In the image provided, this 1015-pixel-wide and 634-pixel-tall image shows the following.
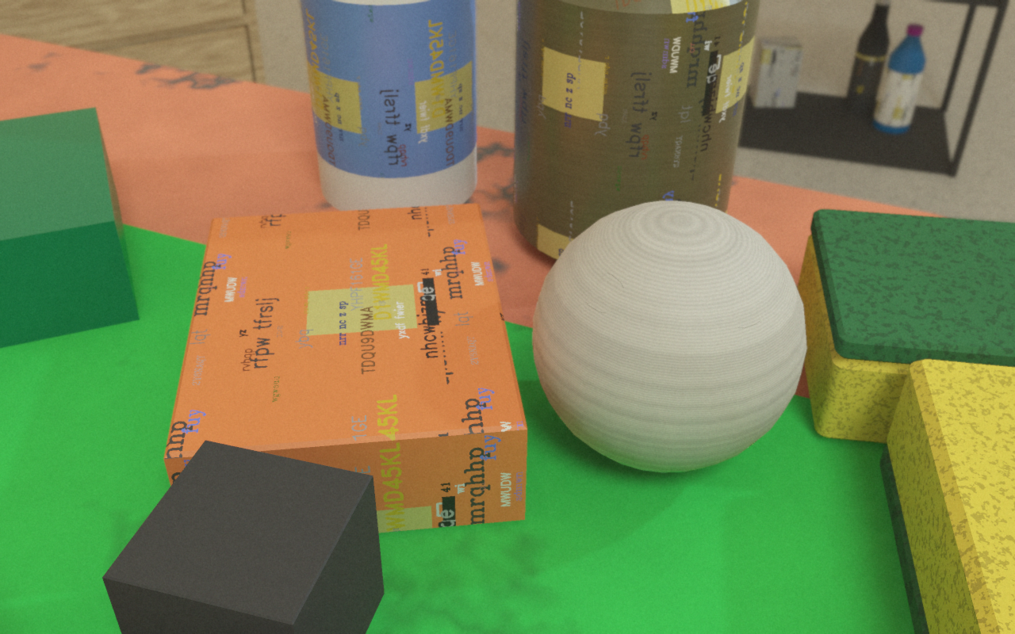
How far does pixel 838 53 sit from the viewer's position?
2.319 m

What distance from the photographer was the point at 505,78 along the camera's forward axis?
2.187m

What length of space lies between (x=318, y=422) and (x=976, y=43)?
2.541 m

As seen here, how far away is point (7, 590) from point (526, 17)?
6.82 inches

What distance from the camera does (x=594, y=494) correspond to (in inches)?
8.58

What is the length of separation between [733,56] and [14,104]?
0.876 ft

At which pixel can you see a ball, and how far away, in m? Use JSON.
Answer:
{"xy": [669, 336], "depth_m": 0.188}

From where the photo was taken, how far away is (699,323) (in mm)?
188

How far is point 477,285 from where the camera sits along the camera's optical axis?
23.4 cm

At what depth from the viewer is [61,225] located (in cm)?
24.7

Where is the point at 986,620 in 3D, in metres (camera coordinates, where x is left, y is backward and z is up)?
(-0.074, -0.158, -0.047)

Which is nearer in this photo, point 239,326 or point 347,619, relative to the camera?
point 347,619

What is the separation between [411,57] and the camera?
0.922 feet

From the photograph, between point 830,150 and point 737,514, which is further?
point 830,150

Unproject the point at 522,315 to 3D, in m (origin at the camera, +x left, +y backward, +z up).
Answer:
(-0.004, -0.273, 0.000)

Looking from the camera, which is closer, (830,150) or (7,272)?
(7,272)

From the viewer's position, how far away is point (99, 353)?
0.838ft
